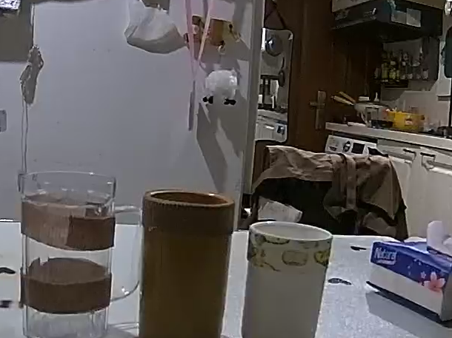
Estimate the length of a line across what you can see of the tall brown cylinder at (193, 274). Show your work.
True size ≈ 6.3 cm
Endpoints: (142, 273), (227, 275)
Size in pixels = √((227 − 142)² + (275 − 273)²) = 85 px
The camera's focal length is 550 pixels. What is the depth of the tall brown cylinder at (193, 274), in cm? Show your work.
Depth = focal length × true size ÷ size in pixels = 550 × 6.3 ÷ 85 = 40.8 cm
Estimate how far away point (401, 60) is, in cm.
313.8
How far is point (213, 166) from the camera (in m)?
1.415
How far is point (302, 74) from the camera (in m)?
3.413
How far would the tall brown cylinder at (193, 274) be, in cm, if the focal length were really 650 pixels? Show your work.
Depth = focal length × true size ÷ size in pixels = 650 × 6.3 ÷ 85 = 48.2 cm
